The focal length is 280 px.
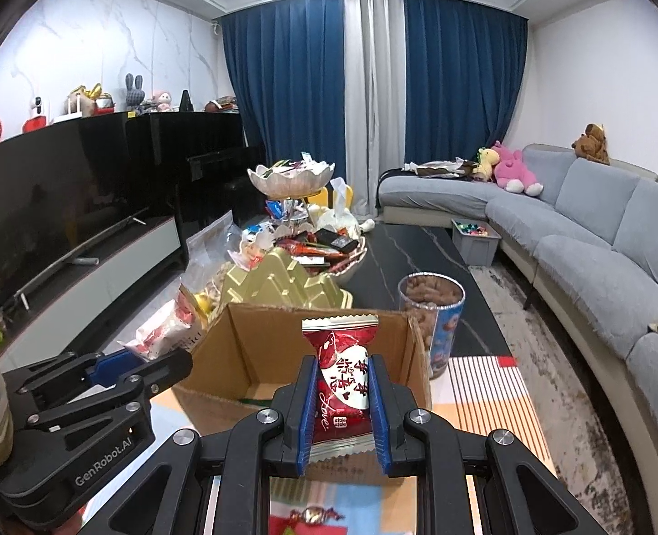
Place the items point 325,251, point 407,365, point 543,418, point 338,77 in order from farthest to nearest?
point 338,77, point 543,418, point 325,251, point 407,365

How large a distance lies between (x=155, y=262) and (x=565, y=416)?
208.4 cm

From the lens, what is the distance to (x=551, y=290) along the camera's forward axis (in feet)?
2.997

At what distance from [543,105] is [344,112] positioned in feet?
6.558

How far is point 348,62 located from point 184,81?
1502 millimetres

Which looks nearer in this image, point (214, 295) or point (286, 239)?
point (214, 295)

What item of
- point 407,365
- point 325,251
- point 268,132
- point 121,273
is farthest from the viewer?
point 268,132

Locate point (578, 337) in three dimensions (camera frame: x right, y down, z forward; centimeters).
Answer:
(91.1, 23.7, 69.8)

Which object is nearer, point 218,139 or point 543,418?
point 543,418

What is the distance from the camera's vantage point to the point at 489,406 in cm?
32.9

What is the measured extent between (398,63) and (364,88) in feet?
1.420

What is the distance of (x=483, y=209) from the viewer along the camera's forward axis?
1.674m

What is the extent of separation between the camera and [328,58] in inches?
82.07

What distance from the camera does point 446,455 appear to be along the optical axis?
0.056m

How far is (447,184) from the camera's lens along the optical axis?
5.915 feet

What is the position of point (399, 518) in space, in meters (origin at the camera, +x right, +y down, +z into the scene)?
(0.074, 0.273, 0.207)

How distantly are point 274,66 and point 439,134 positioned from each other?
1.707m

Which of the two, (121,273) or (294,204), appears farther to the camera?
(121,273)

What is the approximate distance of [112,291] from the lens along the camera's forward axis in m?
1.100

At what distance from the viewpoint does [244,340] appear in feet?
1.183

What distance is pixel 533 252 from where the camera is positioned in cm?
105.1

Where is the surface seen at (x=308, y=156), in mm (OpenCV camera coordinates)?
(-59, -302, 719)

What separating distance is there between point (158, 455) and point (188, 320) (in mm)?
103
